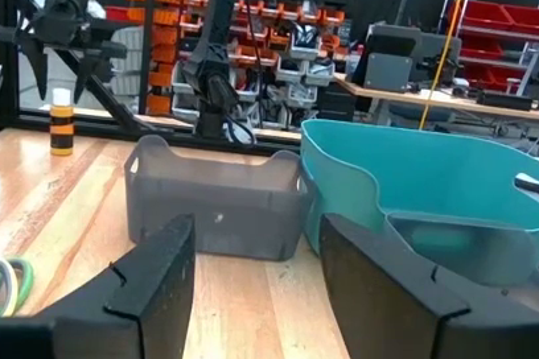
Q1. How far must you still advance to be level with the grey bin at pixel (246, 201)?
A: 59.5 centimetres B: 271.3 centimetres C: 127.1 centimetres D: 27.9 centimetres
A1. D

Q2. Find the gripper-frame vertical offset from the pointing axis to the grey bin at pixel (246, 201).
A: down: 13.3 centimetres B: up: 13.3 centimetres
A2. A

